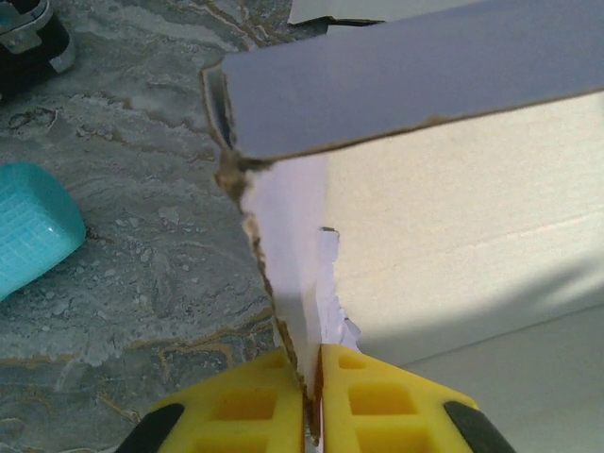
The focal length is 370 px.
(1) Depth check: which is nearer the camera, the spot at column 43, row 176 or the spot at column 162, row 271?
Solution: The spot at column 43, row 176.
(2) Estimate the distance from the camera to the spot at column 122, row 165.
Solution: 17.2 cm.
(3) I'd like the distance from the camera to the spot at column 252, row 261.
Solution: 16.2 cm.
